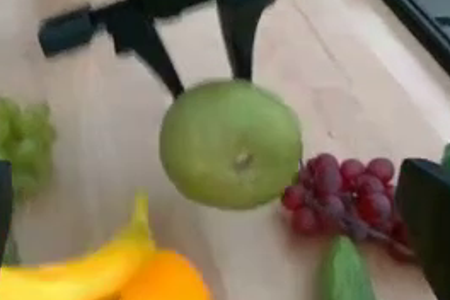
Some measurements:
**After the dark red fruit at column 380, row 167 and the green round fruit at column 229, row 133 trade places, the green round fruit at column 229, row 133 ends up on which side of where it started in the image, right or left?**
Right.

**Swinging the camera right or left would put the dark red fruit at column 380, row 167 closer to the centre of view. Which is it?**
Right.

